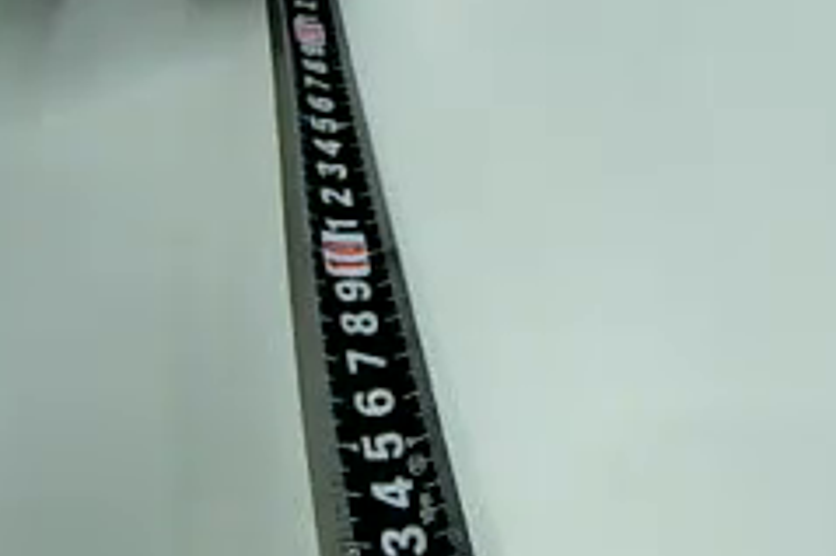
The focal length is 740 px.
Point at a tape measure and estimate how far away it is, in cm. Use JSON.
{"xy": [383, 480], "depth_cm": 14.0}
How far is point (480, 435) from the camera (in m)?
0.151
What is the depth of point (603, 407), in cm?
15.4
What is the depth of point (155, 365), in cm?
15.9
